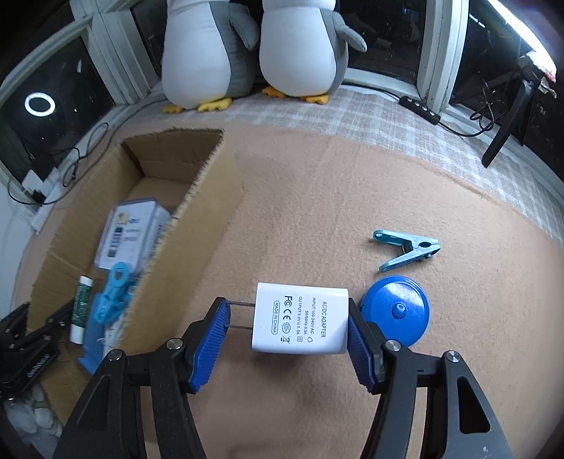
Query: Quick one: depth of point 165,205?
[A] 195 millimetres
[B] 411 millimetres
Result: A
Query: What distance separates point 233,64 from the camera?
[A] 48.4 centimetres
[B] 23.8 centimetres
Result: B
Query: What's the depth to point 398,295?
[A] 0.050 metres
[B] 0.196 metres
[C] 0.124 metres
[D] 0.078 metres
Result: C
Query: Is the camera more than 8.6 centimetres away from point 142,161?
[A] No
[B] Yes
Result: B
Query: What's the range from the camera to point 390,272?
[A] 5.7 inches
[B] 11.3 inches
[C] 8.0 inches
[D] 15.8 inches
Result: A
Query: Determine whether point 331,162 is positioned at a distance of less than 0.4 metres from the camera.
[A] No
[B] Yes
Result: B
